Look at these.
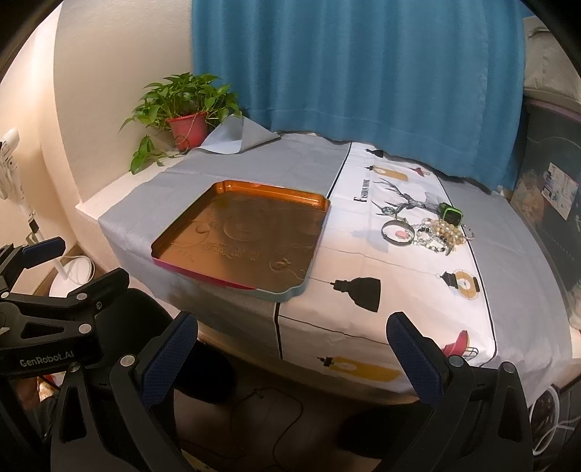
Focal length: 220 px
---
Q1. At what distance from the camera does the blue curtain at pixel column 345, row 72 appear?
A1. 550 mm

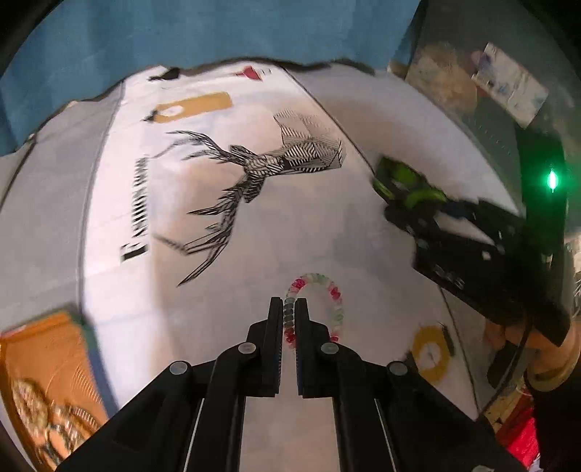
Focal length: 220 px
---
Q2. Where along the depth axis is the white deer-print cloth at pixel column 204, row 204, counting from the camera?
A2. 183 mm

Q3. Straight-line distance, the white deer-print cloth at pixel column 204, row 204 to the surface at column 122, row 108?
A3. 289 mm

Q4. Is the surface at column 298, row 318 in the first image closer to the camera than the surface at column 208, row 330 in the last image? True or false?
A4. false

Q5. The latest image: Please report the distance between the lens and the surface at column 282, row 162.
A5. 216 mm

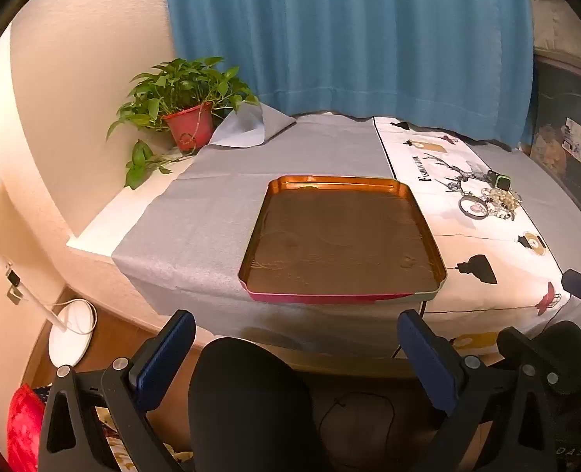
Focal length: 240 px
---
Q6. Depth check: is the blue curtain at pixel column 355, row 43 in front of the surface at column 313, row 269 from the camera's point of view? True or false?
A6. false

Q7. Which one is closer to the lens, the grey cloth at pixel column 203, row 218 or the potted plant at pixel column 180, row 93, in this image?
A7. the grey cloth

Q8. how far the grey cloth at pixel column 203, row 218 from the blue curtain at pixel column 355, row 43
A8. 666 mm

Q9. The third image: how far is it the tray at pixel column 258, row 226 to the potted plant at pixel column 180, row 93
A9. 490 mm

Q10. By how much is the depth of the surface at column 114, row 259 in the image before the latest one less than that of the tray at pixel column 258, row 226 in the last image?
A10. 207 mm

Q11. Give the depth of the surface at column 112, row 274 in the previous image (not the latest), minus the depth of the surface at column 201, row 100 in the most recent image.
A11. -449 mm

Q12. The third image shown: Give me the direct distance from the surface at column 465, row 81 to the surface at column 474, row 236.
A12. 568 mm

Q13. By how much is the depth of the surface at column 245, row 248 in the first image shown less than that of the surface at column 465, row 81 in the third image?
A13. 140 mm

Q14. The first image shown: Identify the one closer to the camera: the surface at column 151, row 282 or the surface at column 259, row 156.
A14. the surface at column 151, row 282

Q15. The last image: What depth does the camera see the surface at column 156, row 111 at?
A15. 435 mm

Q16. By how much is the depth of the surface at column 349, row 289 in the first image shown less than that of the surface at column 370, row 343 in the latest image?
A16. 45 mm

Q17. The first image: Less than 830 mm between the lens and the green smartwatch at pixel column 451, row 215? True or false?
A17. true

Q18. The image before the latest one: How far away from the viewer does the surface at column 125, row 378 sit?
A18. 112 mm

